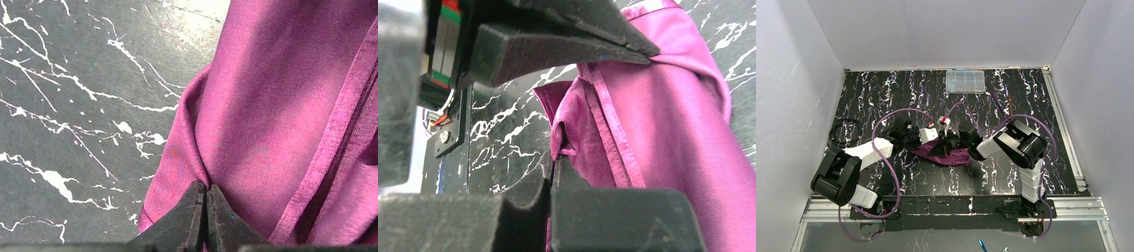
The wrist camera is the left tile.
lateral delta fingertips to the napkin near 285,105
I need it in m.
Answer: right by 0.034 meters
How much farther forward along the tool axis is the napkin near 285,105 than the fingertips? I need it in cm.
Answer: approx. 1.7 centimeters
